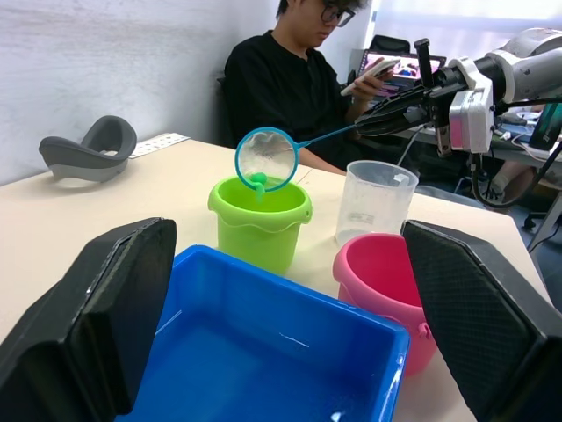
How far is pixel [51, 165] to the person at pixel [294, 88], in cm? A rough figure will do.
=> approx. 73 cm
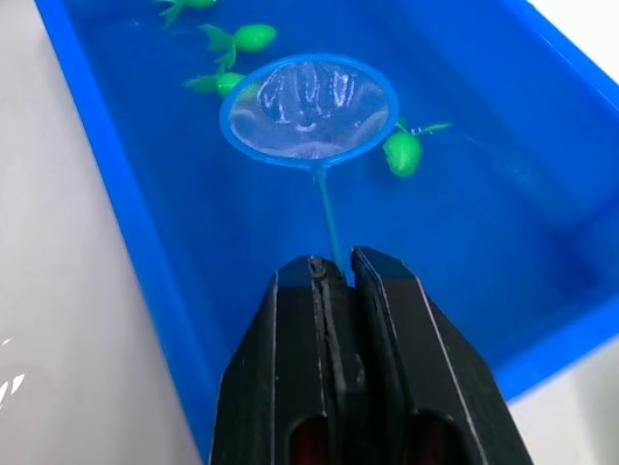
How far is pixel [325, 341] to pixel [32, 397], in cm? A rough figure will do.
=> approx. 19 cm
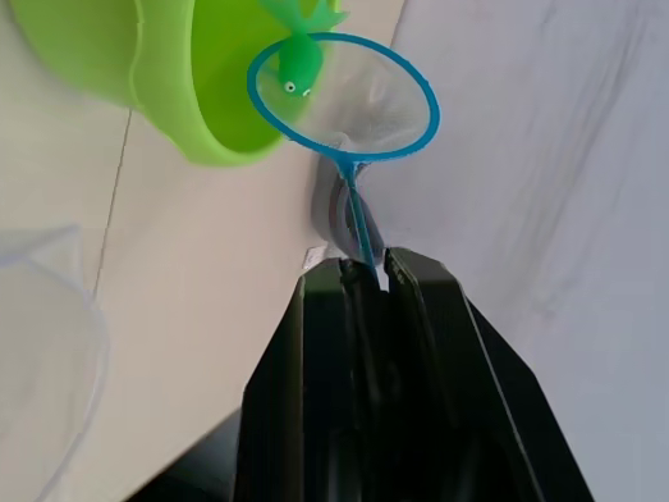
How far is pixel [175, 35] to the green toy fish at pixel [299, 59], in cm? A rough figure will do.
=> approx. 5 cm
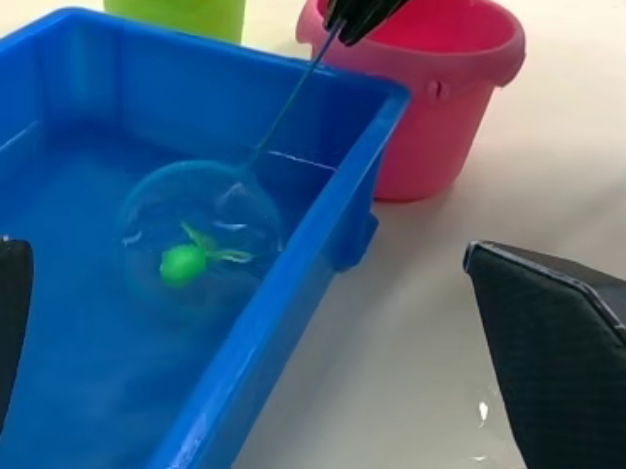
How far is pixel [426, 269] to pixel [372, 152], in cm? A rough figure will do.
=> approx. 10 cm
